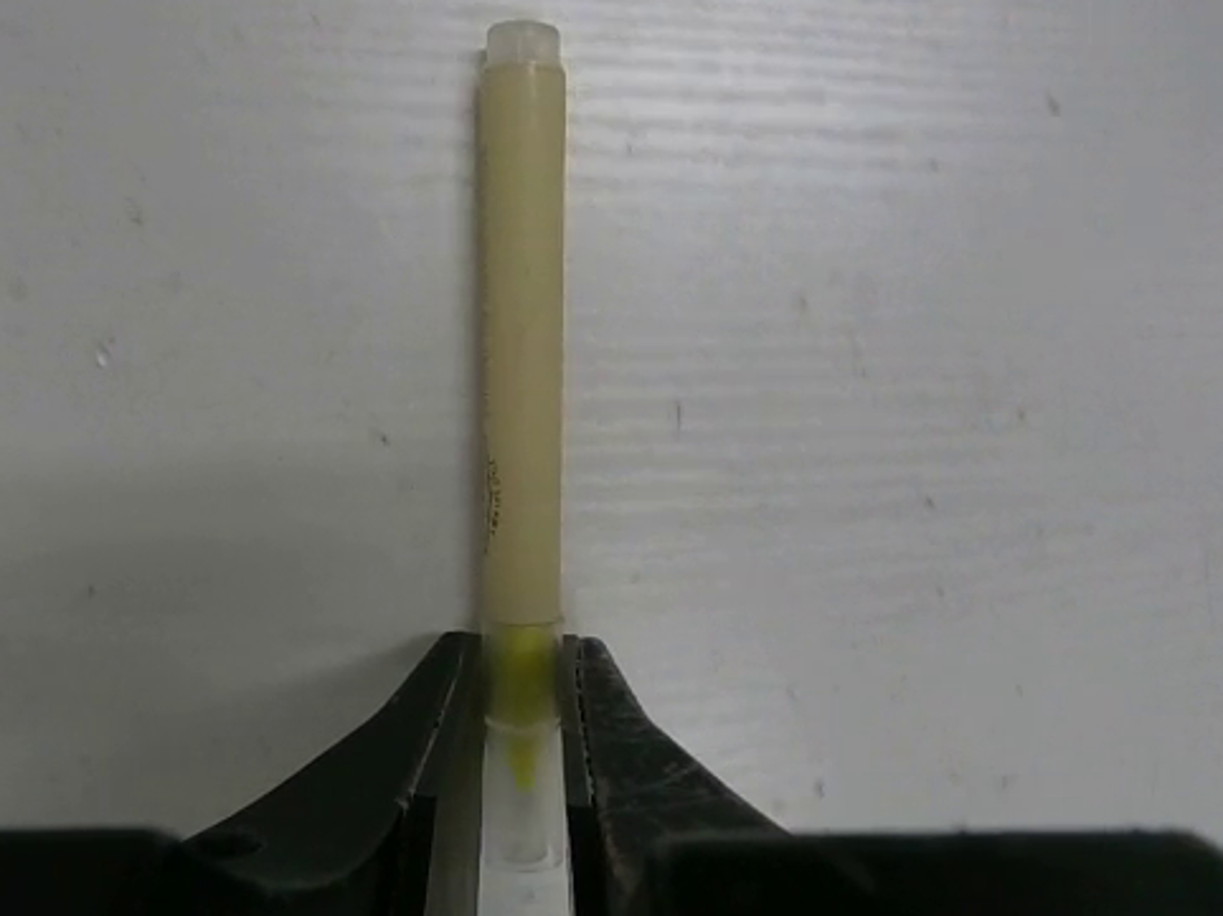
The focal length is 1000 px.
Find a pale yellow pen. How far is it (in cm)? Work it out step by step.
Pixel: (518, 100)
Edge pixels: (521, 21), (521, 863)
Size in the image = 863 - 21 = 842 px
True size ≈ 12.4 cm
Distance from the camera = focal length · true size / size in the image = 1000 · 12.4 / 842 = 14.7 cm
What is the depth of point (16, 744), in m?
0.143
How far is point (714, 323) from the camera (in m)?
0.148
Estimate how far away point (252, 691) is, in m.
0.147
